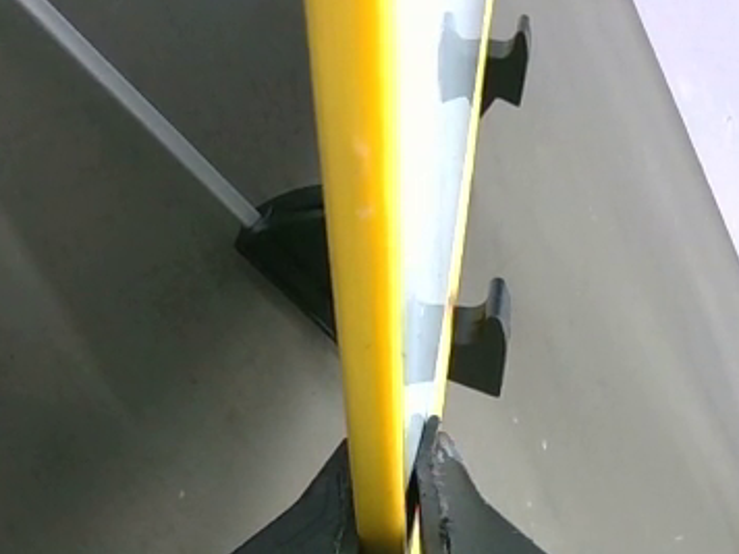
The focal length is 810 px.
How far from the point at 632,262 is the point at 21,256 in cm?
37.8

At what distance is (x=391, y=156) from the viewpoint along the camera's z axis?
77mm

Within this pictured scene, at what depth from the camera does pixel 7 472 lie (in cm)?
13.1

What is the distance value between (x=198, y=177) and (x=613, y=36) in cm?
48.9

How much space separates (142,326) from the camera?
0.538 ft

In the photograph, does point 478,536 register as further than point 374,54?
Yes

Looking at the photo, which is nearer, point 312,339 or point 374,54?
point 374,54

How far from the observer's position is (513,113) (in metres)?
0.38

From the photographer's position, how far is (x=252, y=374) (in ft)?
0.61

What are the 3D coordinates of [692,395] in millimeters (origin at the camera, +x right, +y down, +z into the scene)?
(191, 70, 470)

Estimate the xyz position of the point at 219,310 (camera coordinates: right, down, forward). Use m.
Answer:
(-0.034, 0.008, 0.183)

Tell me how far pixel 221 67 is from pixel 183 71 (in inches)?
0.57

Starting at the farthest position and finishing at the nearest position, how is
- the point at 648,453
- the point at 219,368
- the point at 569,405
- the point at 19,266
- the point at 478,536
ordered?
the point at 648,453 > the point at 569,405 > the point at 219,368 > the point at 19,266 > the point at 478,536

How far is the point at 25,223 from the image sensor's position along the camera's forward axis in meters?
0.15

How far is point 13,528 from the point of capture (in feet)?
0.42

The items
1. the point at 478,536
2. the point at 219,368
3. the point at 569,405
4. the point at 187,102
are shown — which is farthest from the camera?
the point at 569,405

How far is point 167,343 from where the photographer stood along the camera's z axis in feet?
0.55

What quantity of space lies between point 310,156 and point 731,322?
50.4 centimetres

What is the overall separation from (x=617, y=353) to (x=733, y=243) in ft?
1.41

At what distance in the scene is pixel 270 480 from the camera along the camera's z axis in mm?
177

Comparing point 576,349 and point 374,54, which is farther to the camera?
point 576,349

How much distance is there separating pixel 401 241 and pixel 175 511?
0.312 ft

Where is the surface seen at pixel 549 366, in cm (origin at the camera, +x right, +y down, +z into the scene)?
(7.1, 3.6, 31.8)
